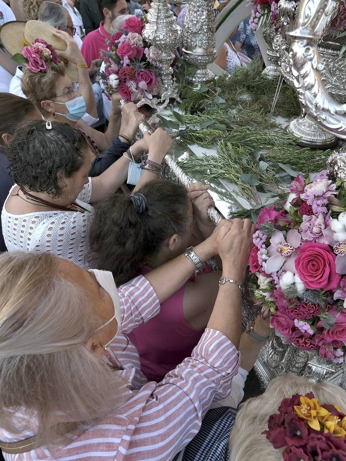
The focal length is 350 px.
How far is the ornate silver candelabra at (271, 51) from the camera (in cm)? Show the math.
Edge pixels: (270, 23), (271, 78)
Real span ≈ 32.3 cm
Span in the image = √((271 − 270)² + (78 − 23)²) = 55 px
Depth = focal length × real span / span in the image = 350 × 32.3 / 55 = 205.5 cm
